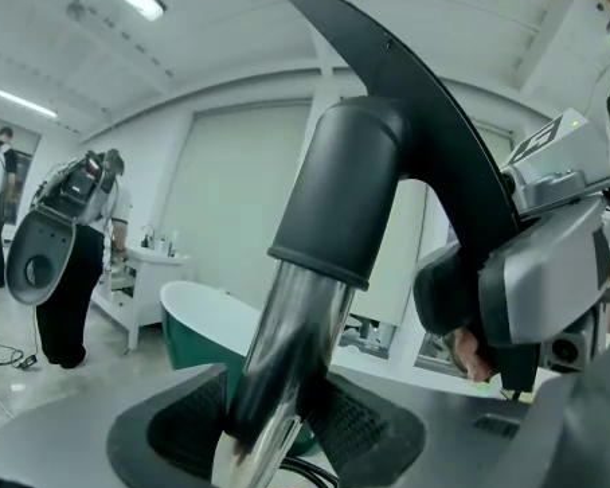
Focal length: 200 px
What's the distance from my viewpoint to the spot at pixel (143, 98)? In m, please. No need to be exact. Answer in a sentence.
From the viewpoint of this photo, the spot at pixel (143, 98) is 2.2 meters away.
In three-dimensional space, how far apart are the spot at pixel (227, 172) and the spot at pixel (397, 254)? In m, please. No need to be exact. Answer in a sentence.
The straight-line distance between the spot at pixel (227, 172) and the spot at pixel (397, 254) is 1.7 meters.
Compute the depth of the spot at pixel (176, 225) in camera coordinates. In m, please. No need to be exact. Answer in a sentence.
The spot at pixel (176, 225) appears at a camera distance of 1.9 meters.
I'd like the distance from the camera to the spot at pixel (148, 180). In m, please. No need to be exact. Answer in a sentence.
The camera sees the spot at pixel (148, 180) at a depth of 1.9 meters.
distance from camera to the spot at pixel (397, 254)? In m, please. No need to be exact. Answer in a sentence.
Along the camera's viewing axis, the spot at pixel (397, 254) is 1.5 meters out.
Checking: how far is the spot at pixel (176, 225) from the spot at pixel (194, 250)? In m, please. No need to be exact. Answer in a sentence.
The distance from the spot at pixel (176, 225) to the spot at pixel (194, 250) is 0.4 meters.
